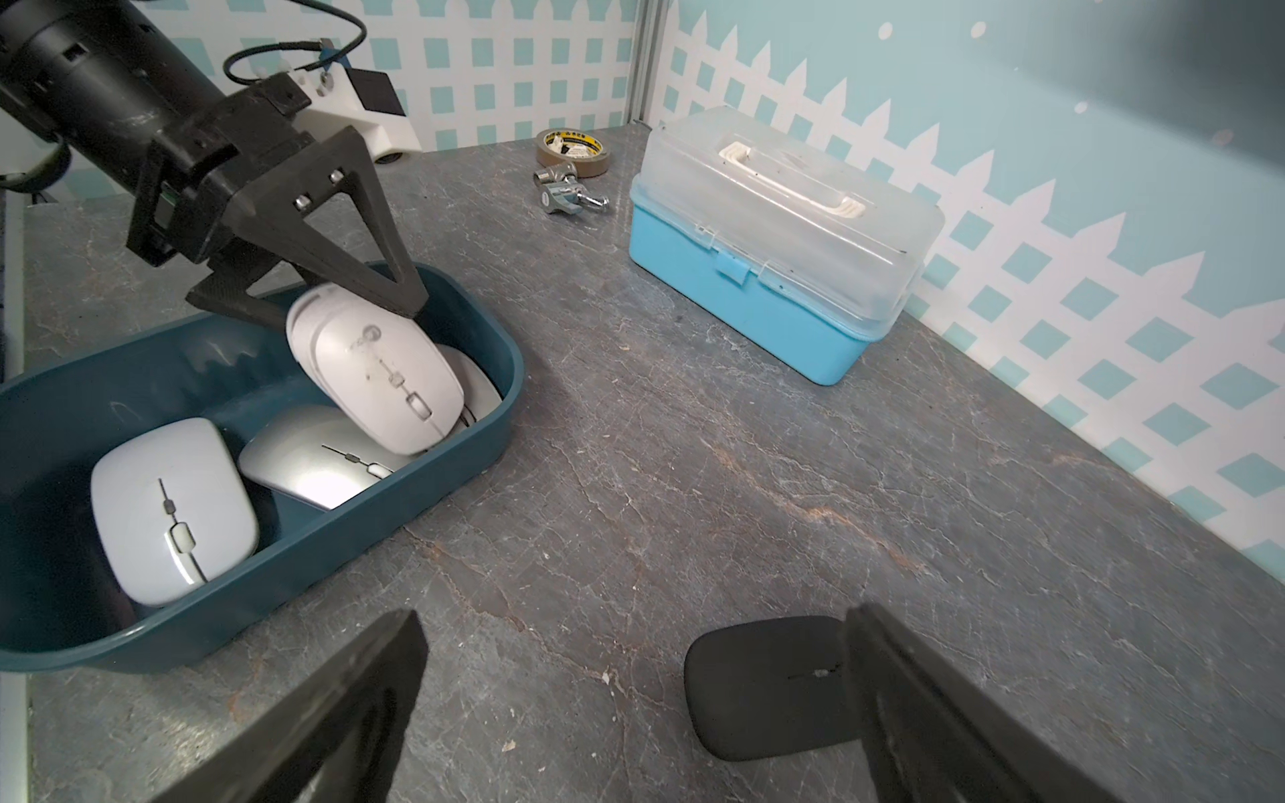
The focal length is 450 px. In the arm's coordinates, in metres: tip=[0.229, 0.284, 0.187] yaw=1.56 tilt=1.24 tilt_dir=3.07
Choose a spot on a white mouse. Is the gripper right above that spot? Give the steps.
White mouse: at (374, 374)
Going straight down, the gripper lands at: (573, 765)
Gap right in the image ≈ -0.129 m
Gap up in the image ≈ 0.144 m
Image right, in the arm's axes = (cos(yaw), sin(yaw)) = (cos(1.56), sin(1.56)) = (0.011, 1.000)
Image up, in the arm's axes = (-sin(yaw), cos(yaw)) = (-1.000, 0.011)
Move = gap right × image right + gap up × image up = -0.129 × (0.011, 1.000) + 0.144 × (-1.000, 0.011) = (-0.145, -0.127) m
Goal = tip + move = (0.229, 0.284) + (-0.145, -0.127) = (0.084, 0.157) m
Length of the move = √((-0.145)² + (-0.127)²) = 0.193 m
Lined up (within 0.02 m)? 0.193 ≥ 0.02, so no
